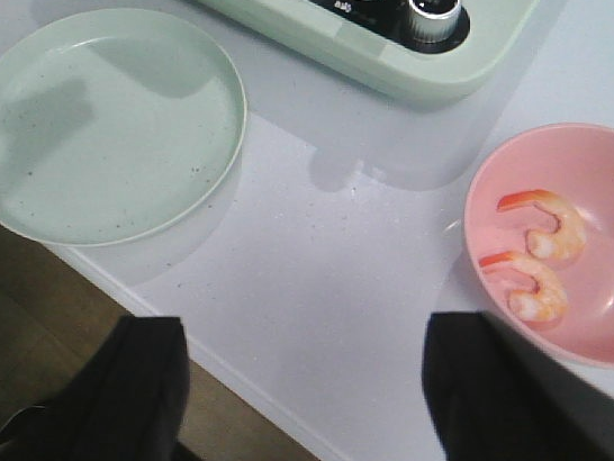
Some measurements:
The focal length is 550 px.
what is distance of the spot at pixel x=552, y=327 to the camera The spot at pixel x=552, y=327 is at a depth of 32.0 centimetres.
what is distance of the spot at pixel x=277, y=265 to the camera The spot at pixel x=277, y=265 is at a depth of 34.8 centimetres.
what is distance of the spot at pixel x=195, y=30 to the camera The spot at pixel x=195, y=30 is at a depth of 38.9 centimetres.
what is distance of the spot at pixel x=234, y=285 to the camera The spot at pixel x=234, y=285 is at a depth of 34.3 centimetres.
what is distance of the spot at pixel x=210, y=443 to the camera The spot at pixel x=210, y=443 is at a depth of 105.2 centimetres.
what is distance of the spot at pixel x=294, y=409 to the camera The spot at pixel x=294, y=409 is at a depth of 31.7 centimetres.
